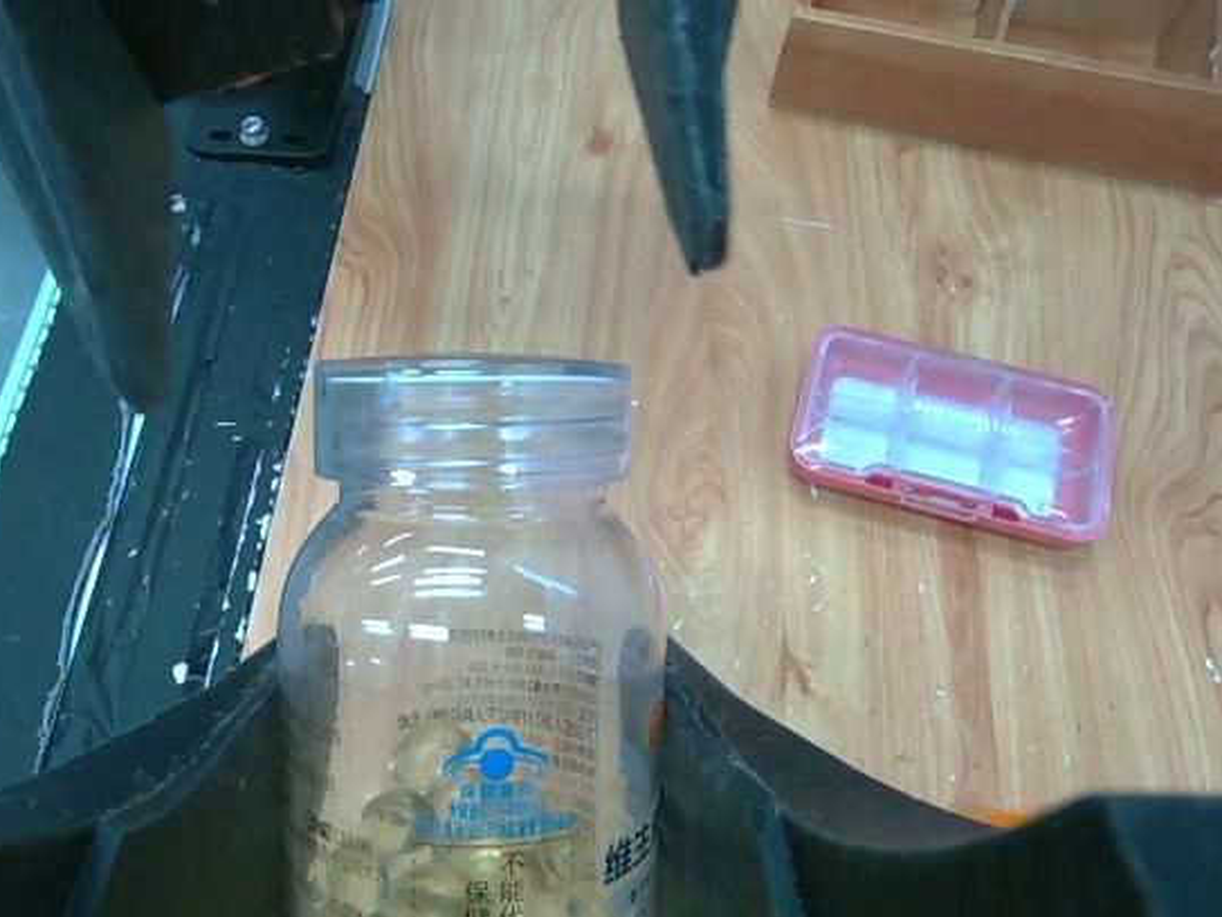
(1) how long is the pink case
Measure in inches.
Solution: 4.5 in
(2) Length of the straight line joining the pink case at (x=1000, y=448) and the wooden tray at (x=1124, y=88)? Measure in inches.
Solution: 6.7 in
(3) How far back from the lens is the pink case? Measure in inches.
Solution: 13.1 in
